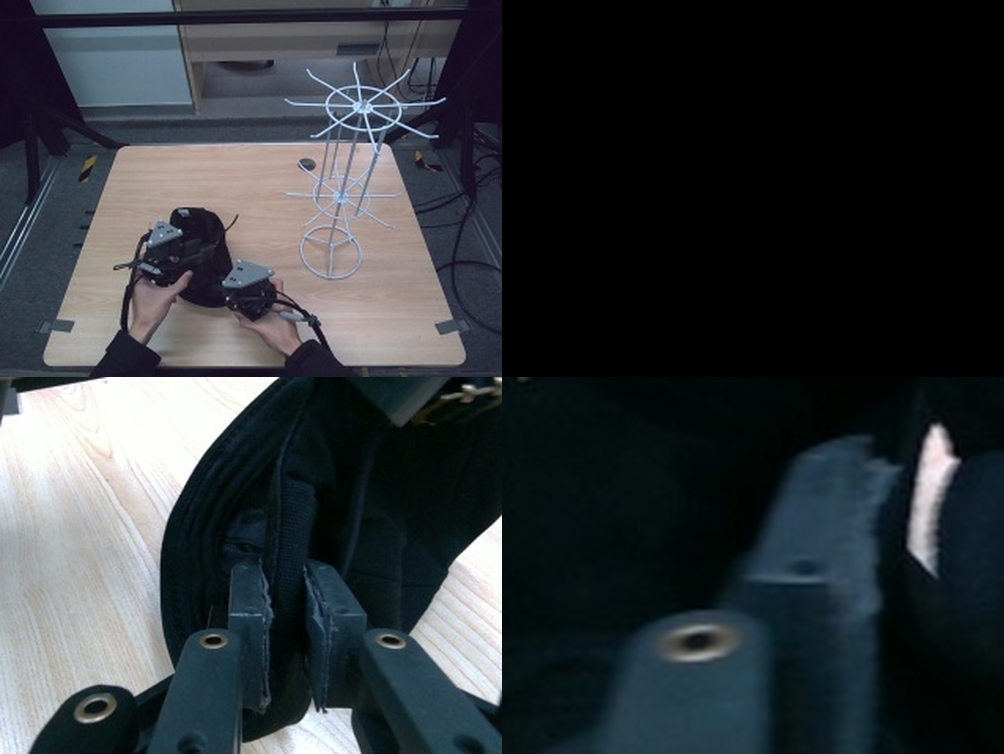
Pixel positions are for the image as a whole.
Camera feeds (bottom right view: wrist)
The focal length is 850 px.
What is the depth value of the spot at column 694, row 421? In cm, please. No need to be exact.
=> Roughly 19cm.
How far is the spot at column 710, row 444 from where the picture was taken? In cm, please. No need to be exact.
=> Roughly 19cm.
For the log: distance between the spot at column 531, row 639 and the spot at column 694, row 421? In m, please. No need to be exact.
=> Roughly 0.06m.
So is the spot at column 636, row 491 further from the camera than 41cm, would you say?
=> No.
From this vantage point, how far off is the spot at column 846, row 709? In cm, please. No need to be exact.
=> Roughly 8cm.
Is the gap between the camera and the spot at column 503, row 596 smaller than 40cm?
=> Yes.
